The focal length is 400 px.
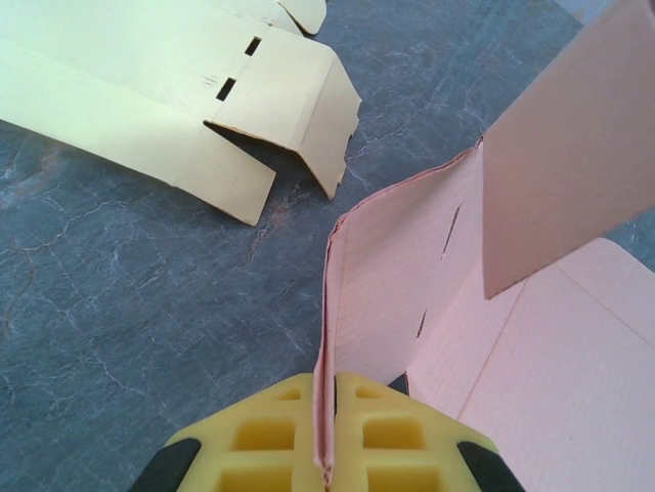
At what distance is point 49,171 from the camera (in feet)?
0.619

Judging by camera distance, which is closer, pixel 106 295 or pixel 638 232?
pixel 106 295

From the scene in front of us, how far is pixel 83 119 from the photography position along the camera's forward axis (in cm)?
18.4

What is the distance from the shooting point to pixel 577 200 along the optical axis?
0.093 meters

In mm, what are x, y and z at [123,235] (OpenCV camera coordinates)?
(-91, -5, 183)

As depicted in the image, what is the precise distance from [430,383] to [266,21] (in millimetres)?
236

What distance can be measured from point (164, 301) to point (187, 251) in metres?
0.027

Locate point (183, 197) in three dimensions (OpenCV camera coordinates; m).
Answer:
(-0.070, -0.025, 0.204)

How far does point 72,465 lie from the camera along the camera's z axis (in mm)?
133

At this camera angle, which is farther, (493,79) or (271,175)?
(493,79)

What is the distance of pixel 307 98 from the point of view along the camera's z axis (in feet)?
0.747

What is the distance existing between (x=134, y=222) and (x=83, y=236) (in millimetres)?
22

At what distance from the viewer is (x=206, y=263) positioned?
18.8 cm

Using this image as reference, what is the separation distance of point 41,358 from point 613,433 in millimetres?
256

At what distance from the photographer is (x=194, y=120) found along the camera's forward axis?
198mm

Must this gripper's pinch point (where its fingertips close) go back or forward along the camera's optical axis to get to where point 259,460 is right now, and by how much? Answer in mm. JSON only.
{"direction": "back", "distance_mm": 35}

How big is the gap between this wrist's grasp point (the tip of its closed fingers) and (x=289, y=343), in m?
0.087

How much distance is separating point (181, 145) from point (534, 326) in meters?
0.207

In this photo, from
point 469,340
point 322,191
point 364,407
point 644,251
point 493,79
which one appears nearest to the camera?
point 364,407

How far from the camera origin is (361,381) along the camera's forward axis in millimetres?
85

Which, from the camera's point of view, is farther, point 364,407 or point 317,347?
point 317,347

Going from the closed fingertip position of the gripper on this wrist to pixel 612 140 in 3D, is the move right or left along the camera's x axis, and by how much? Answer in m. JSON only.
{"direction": "right", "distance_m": 0.062}

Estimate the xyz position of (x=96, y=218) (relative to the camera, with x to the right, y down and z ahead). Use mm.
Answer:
(-104, -13, 183)

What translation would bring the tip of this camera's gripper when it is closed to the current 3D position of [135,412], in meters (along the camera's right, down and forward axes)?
(-0.070, 0.026, 0.054)

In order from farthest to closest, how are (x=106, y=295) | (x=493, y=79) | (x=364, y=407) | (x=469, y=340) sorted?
(x=493, y=79) → (x=469, y=340) → (x=106, y=295) → (x=364, y=407)

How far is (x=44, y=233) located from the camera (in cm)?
17.2

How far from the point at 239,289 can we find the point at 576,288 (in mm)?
205
